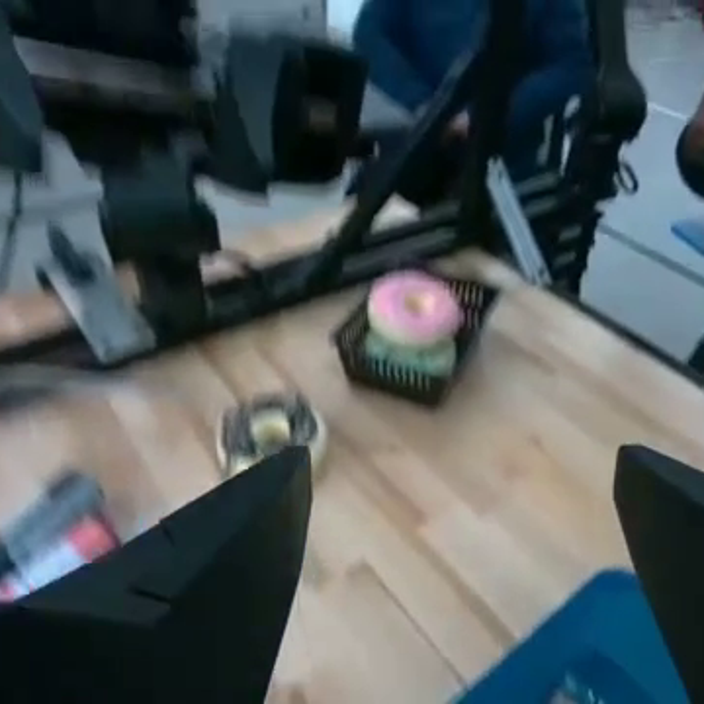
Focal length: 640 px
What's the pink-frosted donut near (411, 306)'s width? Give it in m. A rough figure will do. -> 0.08 m
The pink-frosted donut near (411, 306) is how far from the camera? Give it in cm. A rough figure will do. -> 56 cm
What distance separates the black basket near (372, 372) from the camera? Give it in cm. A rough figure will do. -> 55 cm
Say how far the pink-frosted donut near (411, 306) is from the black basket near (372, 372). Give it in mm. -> 69 mm
